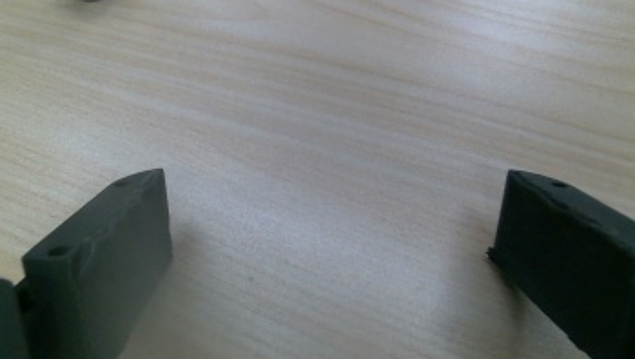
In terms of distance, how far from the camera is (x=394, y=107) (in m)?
0.13

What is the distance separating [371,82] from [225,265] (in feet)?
0.24

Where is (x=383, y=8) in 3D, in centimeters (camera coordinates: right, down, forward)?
(2.5, -6.5, 14.8)

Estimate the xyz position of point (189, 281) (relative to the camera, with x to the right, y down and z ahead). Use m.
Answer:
(-0.033, 0.026, 0.100)

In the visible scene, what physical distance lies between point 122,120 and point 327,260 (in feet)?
0.25

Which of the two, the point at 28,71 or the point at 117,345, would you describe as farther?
the point at 28,71

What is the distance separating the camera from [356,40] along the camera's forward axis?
14.0 centimetres

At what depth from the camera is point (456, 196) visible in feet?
0.38

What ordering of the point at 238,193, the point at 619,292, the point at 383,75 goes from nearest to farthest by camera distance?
the point at 619,292 → the point at 238,193 → the point at 383,75

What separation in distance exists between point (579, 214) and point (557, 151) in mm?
60

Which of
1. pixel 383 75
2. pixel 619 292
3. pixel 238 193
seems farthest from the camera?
pixel 383 75

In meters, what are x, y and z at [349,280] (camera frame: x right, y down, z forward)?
(0.008, 0.026, 0.102)

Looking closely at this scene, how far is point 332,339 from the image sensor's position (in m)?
0.10

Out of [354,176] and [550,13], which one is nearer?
[354,176]

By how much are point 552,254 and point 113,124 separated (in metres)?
0.12

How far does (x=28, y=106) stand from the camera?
121mm

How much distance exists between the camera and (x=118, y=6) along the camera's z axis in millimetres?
142

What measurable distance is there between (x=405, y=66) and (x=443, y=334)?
0.09 meters

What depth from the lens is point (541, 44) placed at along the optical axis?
0.469ft

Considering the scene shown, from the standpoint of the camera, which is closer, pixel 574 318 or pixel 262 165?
pixel 574 318

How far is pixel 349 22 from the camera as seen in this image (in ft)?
0.47

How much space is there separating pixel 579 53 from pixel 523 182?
0.291 feet

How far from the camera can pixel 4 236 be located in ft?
0.34
